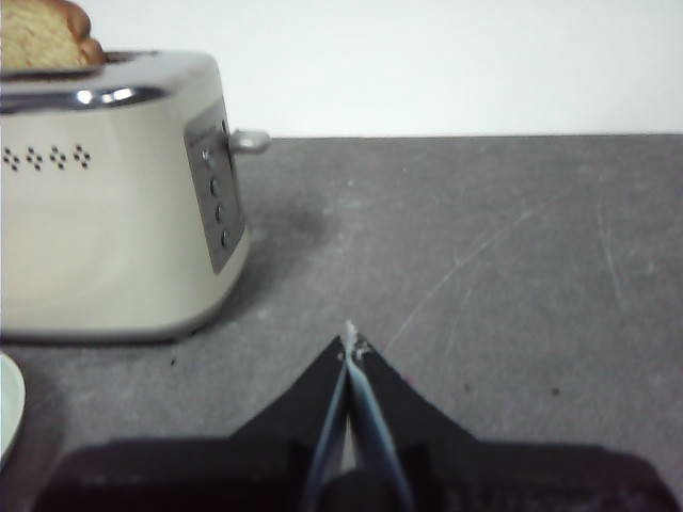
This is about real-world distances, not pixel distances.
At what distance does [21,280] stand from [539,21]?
0.66 metres

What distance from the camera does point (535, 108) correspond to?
70.9 cm

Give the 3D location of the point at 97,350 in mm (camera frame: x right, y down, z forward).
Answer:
(-180, 69, 346)

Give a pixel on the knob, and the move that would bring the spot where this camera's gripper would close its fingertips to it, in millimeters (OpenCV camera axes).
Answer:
(248, 140), offset (-75, -110, 221)

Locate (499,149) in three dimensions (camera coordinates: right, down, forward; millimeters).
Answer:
(213, -149, 684)

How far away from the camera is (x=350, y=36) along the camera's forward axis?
27.06 inches

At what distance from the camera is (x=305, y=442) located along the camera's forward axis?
74 millimetres

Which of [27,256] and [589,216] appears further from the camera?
[589,216]

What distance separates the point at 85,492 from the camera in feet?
0.17

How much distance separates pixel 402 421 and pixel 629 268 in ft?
1.30

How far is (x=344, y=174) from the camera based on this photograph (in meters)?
0.63

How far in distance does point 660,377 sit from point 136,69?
1.238ft

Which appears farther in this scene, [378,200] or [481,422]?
[378,200]

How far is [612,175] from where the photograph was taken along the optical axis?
583mm

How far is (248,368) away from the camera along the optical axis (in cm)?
32.5

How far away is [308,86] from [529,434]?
0.60 metres

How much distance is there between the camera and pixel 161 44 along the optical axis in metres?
0.72

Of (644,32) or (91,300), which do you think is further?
(644,32)
